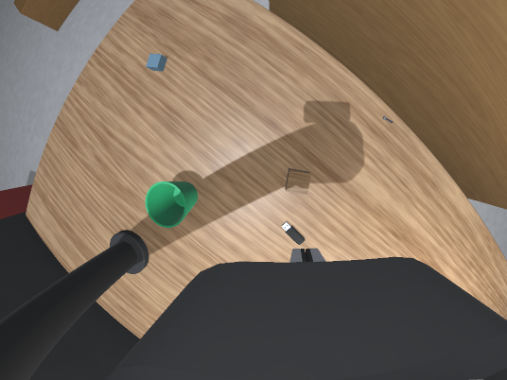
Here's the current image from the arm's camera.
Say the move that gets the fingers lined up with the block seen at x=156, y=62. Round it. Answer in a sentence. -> To center the block seen at x=156, y=62 on the tool axis, the gripper moves 24 cm to the left and 24 cm up.
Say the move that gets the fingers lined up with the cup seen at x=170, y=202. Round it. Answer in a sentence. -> To center the cup seen at x=170, y=202 on the tool axis, the gripper moves 21 cm to the left and 0 cm up.
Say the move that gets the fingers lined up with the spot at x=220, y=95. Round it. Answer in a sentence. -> To center the spot at x=220, y=95 on the tool axis, the gripper moves 12 cm to the left and 18 cm up.
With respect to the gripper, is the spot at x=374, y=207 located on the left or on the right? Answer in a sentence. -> To line up with the spot at x=374, y=207, the gripper must shift right.
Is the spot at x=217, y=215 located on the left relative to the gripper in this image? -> Yes.
